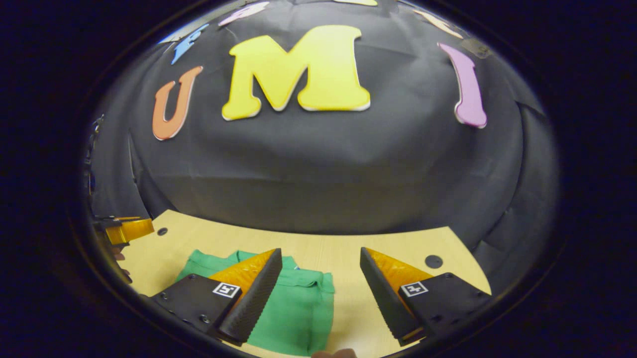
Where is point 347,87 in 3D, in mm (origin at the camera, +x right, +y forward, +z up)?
(58, 274, 225)

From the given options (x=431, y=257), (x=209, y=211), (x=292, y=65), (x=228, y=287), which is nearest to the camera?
(x=228, y=287)

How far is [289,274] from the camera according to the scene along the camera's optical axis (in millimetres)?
285

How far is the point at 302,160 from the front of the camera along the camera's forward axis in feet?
1.127

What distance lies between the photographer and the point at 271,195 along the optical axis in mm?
388

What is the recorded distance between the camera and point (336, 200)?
1.242 feet

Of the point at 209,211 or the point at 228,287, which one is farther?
the point at 209,211

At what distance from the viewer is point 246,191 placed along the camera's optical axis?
15.35 inches

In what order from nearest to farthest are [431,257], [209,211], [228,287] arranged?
[228,287] → [431,257] → [209,211]

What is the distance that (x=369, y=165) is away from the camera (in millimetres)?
334

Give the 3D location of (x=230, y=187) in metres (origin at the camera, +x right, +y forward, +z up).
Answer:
(-0.241, 0.388, -0.014)

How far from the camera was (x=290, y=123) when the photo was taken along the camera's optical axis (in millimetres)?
316

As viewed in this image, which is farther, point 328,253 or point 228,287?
point 328,253

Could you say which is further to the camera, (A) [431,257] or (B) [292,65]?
(A) [431,257]

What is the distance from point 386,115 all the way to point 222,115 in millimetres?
389

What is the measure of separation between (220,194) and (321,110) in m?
0.373

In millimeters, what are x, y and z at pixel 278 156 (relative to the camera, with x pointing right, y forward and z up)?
(-91, 345, 66)

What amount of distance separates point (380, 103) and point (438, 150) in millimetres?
187

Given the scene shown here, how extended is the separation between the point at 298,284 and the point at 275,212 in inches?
8.72

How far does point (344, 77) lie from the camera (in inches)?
10.42

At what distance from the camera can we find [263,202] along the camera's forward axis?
39.9 cm

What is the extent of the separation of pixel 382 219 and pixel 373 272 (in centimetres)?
32.9

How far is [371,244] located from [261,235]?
1.004 ft
